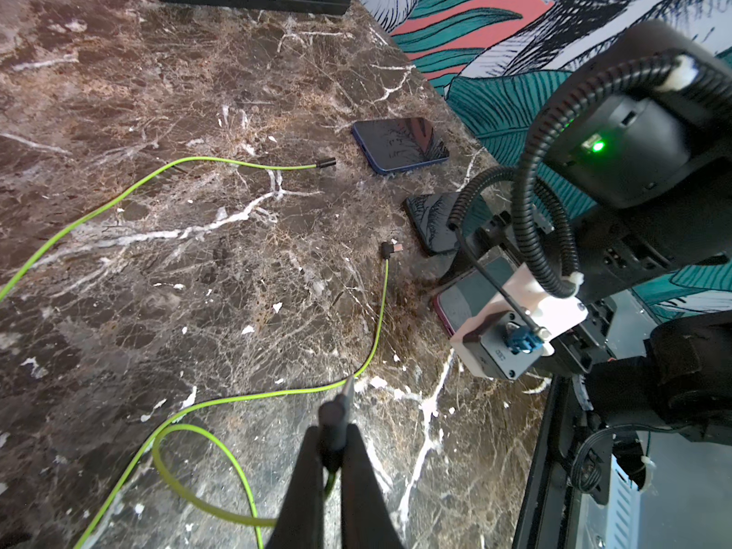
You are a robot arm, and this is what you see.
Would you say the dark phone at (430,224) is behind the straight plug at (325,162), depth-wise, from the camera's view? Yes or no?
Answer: Yes.
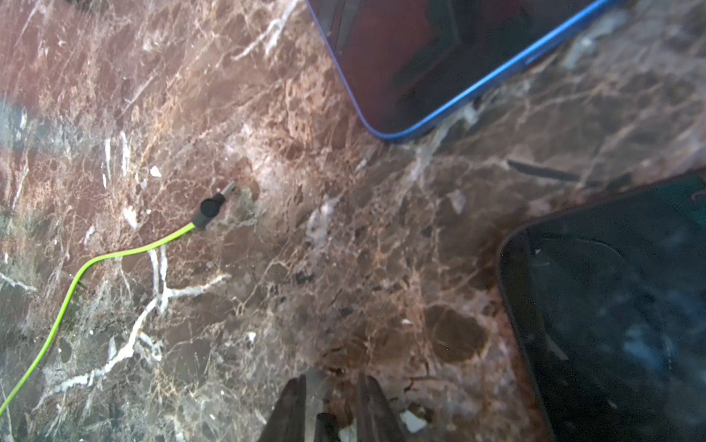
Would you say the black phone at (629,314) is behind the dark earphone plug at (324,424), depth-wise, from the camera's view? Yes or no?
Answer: No.
